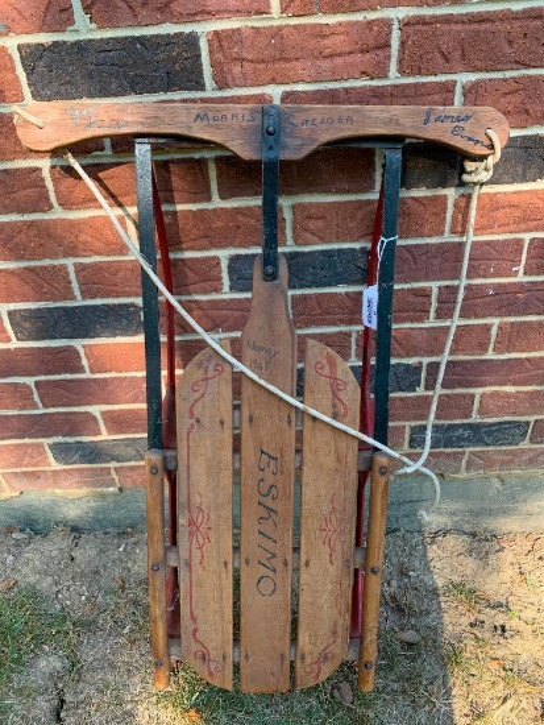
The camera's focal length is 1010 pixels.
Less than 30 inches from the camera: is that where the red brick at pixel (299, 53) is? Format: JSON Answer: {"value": false}
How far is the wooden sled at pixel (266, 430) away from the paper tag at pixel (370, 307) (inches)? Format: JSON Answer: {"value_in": 7.5}
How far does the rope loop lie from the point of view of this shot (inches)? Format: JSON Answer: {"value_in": 44.7}
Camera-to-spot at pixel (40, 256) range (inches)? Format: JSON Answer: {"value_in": 50.5}
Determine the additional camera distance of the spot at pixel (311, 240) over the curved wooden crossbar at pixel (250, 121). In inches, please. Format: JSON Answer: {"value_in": 7.6}
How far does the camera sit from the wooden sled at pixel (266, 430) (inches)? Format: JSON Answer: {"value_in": 45.8}
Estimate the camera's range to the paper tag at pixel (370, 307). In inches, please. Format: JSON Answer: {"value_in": 46.9}
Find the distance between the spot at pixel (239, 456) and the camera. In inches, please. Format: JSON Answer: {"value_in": 46.9}
